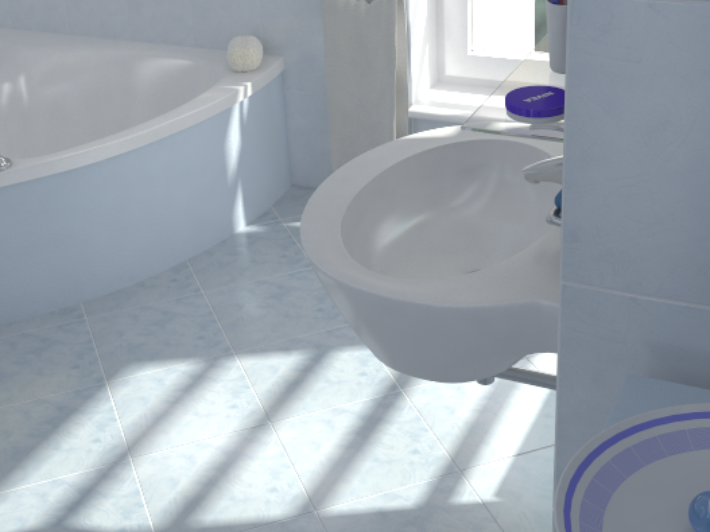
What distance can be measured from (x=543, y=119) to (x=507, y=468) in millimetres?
1320

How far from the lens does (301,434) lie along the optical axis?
2.78 metres

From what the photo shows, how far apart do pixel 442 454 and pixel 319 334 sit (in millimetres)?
588

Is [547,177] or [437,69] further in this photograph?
[437,69]

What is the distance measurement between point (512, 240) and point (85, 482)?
1.19 m

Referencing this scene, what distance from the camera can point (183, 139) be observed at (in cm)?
338

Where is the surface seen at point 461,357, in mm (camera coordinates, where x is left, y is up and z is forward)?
(-151, -130, 1716)

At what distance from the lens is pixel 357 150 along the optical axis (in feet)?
12.1

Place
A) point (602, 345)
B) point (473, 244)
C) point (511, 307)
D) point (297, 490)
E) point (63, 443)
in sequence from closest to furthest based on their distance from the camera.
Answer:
point (602, 345)
point (511, 307)
point (473, 244)
point (297, 490)
point (63, 443)

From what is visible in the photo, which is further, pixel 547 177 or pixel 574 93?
pixel 547 177

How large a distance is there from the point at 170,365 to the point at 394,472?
0.72m

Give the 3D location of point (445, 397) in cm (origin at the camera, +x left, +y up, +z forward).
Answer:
(-21, -31, 287)

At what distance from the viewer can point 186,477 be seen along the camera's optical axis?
2660 mm

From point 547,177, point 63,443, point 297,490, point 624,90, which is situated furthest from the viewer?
point 63,443

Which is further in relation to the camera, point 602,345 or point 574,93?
point 602,345

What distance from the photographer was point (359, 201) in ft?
6.45

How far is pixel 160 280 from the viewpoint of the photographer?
11.3ft

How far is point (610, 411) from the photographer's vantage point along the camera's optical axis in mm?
1411

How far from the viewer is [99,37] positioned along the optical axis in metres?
4.01

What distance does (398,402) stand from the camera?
2867 millimetres

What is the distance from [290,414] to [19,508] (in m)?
0.65

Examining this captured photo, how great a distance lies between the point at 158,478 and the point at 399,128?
1446 mm

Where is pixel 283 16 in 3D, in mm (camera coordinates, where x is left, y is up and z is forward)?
(221, 771, 3663)
